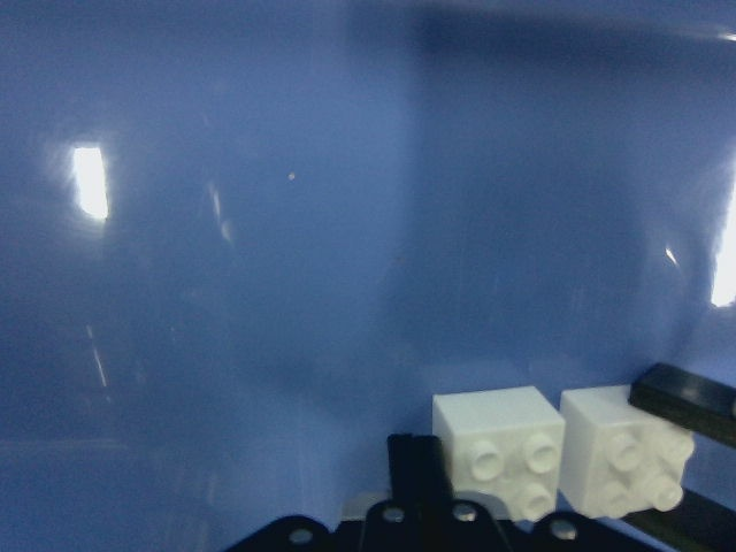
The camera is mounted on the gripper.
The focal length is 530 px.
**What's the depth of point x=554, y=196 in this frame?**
Roughly 5.8 inches from the viewpoint.

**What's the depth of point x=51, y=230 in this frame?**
Roughly 5.0 inches from the viewpoint.

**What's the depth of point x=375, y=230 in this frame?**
Roughly 5.5 inches from the viewpoint.

